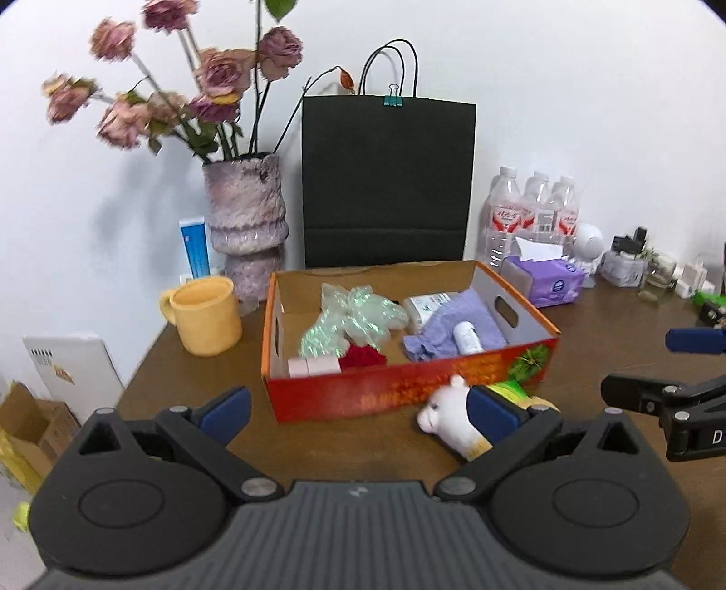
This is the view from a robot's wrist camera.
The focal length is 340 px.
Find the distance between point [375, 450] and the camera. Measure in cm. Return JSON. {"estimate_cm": 30.9}
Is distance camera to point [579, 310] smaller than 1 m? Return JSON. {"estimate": true}
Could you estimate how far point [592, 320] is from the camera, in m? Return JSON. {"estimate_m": 0.511}
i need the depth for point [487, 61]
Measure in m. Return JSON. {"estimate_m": 0.474}
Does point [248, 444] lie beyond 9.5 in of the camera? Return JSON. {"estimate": true}
